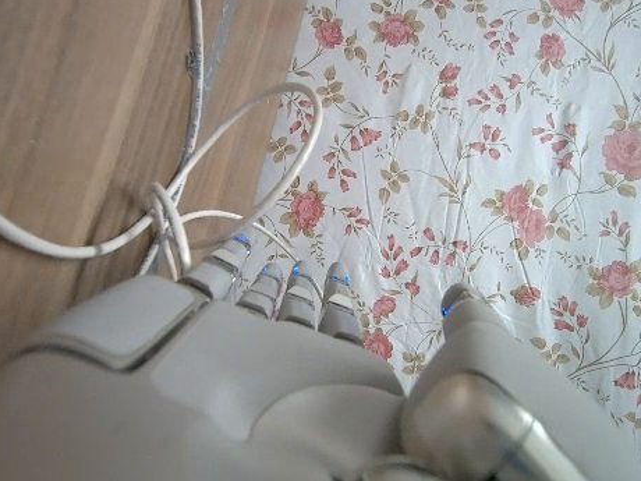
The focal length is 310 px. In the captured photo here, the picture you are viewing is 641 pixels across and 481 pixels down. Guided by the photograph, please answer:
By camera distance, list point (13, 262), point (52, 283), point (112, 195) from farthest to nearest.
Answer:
point (112, 195)
point (52, 283)
point (13, 262)

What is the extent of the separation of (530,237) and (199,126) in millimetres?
546

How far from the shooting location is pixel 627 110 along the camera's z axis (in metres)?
0.560

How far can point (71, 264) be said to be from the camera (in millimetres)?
147

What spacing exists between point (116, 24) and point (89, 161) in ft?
0.192

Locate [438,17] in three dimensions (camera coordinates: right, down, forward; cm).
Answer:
(20.7, -36.3, 56.7)

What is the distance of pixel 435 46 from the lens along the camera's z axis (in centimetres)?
56.1

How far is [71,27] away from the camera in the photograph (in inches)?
4.77

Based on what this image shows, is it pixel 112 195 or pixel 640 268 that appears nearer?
pixel 112 195

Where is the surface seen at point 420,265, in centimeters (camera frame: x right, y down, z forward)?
(16.7, 4.0, 52.5)

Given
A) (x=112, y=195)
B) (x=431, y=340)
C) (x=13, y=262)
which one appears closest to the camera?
(x=13, y=262)

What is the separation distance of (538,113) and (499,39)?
139 millimetres

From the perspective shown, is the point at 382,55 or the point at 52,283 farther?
the point at 382,55

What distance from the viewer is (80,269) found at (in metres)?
0.153

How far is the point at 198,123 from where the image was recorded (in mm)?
232

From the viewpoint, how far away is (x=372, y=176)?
1.753 feet

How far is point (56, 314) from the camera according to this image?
14.4cm

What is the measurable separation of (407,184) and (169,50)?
1.390 ft

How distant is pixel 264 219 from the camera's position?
1.693 feet

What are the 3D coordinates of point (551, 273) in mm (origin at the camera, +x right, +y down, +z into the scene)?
(391, 53, 534)

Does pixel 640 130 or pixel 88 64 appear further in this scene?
pixel 640 130

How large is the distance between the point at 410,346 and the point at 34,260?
19.49 inches

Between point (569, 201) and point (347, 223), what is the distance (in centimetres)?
38.5
